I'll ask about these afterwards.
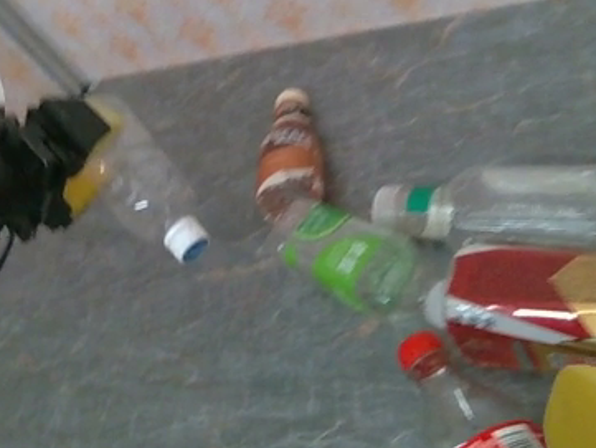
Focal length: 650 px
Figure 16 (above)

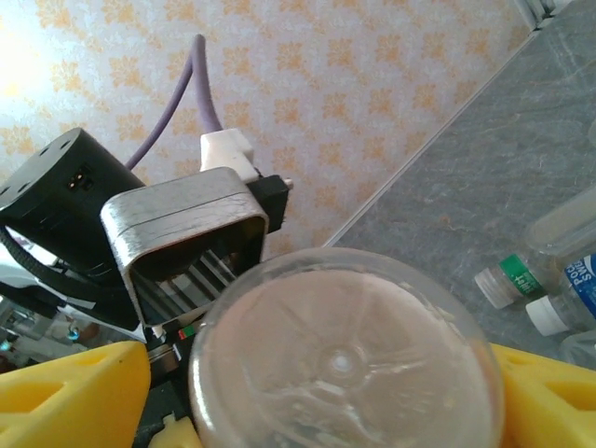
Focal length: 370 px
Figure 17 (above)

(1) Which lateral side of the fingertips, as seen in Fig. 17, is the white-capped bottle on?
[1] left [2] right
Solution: 2
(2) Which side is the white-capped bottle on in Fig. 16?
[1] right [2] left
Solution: 1
